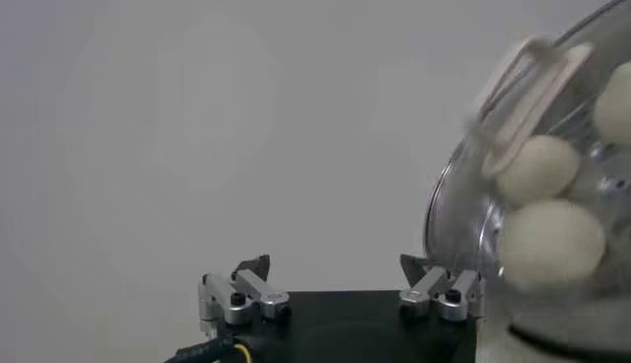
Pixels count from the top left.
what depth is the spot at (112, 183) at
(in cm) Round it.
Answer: Approximately 56 cm.
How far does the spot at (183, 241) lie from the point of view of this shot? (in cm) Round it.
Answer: Approximately 57 cm.
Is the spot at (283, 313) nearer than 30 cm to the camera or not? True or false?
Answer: True.
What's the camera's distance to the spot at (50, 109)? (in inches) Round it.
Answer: Approximately 22 in.
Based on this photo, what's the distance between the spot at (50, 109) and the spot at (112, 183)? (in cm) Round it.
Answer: Approximately 17 cm.
